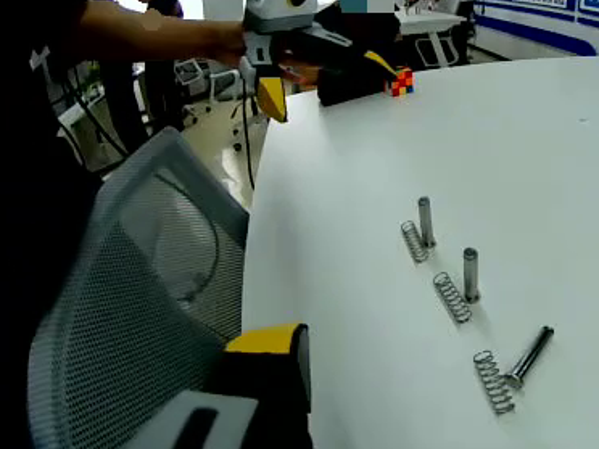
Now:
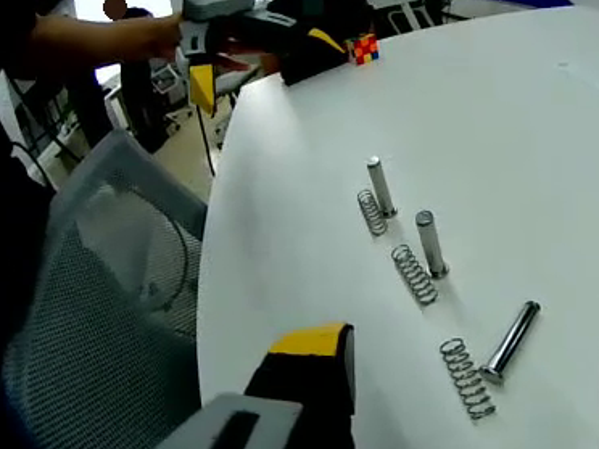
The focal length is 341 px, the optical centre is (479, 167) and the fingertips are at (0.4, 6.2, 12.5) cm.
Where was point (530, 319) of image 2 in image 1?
[546, 339]
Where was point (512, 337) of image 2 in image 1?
[531, 352]
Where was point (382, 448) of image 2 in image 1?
[421, 441]
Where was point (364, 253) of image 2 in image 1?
[406, 277]
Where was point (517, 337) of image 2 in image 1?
[535, 352]
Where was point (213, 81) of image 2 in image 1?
[283, 94]
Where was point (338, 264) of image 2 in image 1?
[383, 284]
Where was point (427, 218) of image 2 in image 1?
[472, 254]
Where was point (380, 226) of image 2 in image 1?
[422, 254]
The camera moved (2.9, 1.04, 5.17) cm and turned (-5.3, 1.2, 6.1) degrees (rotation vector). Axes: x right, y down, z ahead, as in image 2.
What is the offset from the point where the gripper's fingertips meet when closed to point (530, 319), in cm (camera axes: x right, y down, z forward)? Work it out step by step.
Same point in image 1: (546, 339)
Lens distortion: too large to triangulate
Depth ≈ 19.8 cm
Right of the camera ≈ 3.2 cm
Down from the camera ≈ 9.5 cm
Offset = (right, down, depth) − fingertips = (3.2, 9.5, 19.8) − (0.4, 6.2, 12.5) = (2.8, 3.3, 7.3) cm
Between the fingers? no
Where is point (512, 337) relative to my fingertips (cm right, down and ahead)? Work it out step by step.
Same point in image 1: (531, 352)
Lens distortion: too large to triangulate
Depth ≈ 18.7 cm
Right of the camera ≈ 2.0 cm
Down from the camera ≈ 10.2 cm
Offset = (right, down, depth) − fingertips = (2.0, 10.2, 18.7) − (0.4, 6.2, 12.5) = (1.6, 4.0, 6.2) cm
Between the fingers? no
